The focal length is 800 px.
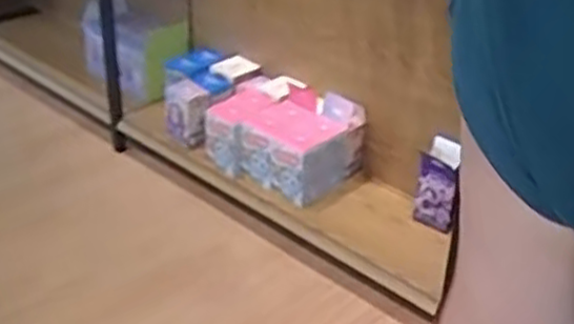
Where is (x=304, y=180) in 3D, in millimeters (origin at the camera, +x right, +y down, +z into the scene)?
(46, 48, 2094)

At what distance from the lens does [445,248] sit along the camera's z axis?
1906mm

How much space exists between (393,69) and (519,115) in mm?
1804

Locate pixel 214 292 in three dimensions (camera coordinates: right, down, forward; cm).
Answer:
(-18.1, 32.8, 201.8)

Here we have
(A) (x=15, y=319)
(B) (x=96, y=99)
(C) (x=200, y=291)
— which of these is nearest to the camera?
(A) (x=15, y=319)

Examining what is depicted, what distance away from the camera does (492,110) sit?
0.948 feet

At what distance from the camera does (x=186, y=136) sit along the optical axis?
7.583 ft

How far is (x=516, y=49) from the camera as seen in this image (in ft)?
0.862

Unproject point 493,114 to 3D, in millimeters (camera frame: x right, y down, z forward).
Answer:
(75, -17, 290)

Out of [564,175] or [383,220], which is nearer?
[564,175]

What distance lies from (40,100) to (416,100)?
1347 mm

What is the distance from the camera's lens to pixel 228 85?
233.5 cm

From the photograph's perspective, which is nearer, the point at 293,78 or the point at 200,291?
the point at 200,291

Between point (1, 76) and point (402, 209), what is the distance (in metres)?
1.541

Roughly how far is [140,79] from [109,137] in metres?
0.260

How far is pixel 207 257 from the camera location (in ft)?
6.956

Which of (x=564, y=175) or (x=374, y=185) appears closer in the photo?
(x=564, y=175)

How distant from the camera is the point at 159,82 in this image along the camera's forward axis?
8.904 ft

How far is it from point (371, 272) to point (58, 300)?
2.472 ft

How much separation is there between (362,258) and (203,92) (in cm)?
72.9

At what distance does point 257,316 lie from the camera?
76.55 inches

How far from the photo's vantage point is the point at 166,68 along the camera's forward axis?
8.156 ft

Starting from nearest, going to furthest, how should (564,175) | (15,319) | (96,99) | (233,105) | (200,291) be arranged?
(564,175)
(15,319)
(200,291)
(233,105)
(96,99)
